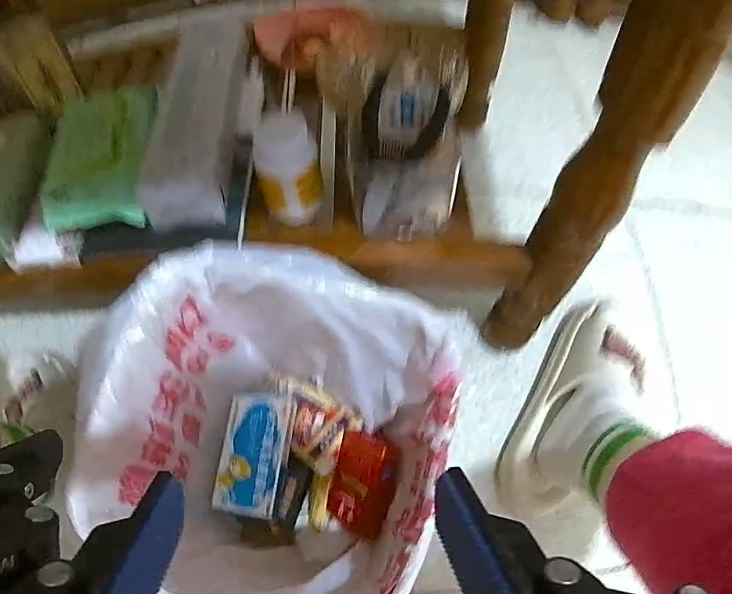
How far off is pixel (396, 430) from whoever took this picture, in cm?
36 cm.
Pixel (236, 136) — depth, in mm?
394 mm or so.
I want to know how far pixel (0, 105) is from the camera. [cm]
About 39 cm.
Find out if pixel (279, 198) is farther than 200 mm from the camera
yep
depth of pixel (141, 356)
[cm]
It's roughly 31 cm from the lens.
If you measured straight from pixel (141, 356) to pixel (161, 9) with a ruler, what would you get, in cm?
~95 cm
